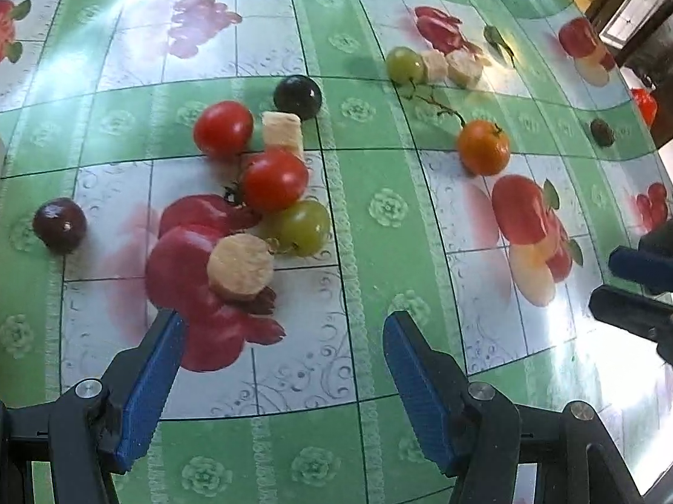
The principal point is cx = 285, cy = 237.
- What would the coordinates of the cut slice be in the camera's reference frame (x right, y down, z forward), in mm?
= (-19, 18, 166)
- Tell me the x, y and z of the green grape as seen from the camera, in mm, with x right, y down, z forward.
= (9, 0, 171)
